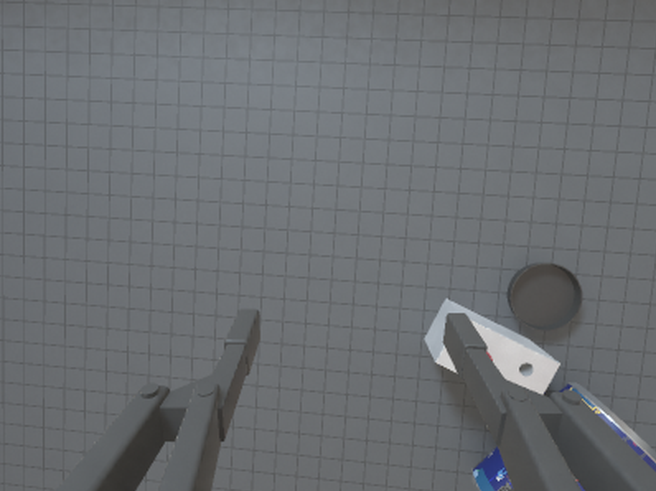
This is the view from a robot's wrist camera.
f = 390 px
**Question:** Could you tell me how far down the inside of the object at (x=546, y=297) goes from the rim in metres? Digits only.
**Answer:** 0.008

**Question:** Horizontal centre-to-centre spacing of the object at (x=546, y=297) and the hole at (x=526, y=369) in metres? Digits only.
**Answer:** 0.051

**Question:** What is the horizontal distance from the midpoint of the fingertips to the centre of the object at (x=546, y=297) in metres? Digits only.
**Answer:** 0.148

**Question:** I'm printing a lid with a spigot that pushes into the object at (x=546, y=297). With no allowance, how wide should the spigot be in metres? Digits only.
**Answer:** 0.052

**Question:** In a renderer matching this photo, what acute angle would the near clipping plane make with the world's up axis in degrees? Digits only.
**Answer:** 83

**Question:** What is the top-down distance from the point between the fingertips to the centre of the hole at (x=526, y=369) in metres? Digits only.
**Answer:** 0.132

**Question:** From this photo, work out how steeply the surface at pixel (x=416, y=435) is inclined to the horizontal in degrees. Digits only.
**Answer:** 0

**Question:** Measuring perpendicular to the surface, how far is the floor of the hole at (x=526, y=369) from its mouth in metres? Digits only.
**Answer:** 0.014

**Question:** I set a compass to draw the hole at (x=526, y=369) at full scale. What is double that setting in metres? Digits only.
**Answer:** 0.010

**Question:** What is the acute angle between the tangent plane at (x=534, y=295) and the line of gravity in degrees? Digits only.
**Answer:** 90

